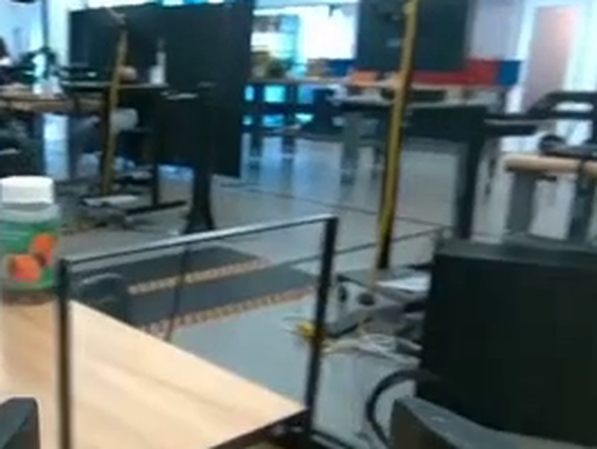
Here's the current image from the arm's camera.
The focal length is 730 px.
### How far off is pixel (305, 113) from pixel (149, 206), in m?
1.117

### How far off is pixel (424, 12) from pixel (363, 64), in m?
0.420

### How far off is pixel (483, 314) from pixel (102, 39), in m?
3.093

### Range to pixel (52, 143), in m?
4.577

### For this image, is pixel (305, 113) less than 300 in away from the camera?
yes

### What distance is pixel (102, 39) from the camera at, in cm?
445.0

